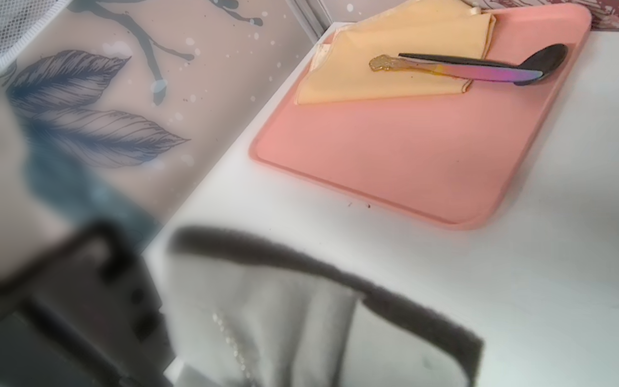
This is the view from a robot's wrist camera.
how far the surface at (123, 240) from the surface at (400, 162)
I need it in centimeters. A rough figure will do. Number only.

35

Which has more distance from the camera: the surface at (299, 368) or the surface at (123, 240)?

surface at (123, 240)

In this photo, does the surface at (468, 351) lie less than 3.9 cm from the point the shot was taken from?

No.

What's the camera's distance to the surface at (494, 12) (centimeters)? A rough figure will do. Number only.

51

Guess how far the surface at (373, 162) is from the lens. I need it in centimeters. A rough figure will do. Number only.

50

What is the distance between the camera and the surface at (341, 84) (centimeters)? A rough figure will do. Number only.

60

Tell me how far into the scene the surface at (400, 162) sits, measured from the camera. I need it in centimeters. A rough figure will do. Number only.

48

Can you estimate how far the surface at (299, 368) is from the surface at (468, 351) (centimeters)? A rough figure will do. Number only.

3

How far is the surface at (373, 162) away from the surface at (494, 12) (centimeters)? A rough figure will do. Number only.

22

